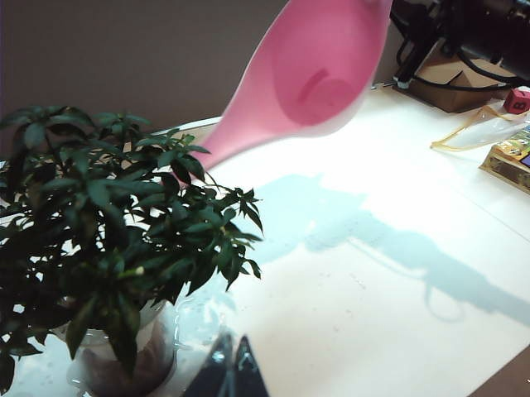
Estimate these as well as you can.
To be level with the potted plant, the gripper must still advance 12 centimetres.
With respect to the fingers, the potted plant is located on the left.
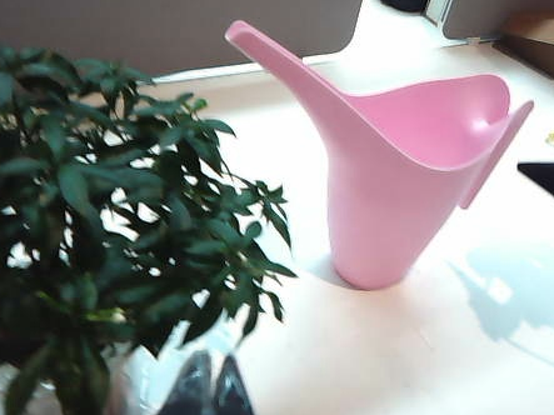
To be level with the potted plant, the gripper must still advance 11 centimetres.
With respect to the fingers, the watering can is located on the right.
